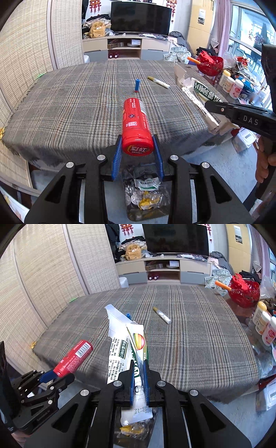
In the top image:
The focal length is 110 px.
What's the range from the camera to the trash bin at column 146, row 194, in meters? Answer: 0.369 m
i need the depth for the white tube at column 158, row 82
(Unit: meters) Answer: 0.387 m
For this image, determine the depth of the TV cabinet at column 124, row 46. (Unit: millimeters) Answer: 1458 mm
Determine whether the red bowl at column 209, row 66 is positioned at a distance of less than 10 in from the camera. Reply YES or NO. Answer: NO
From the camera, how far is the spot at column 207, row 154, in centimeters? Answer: 58.0 cm
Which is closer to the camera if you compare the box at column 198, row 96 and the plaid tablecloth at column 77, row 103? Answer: The box
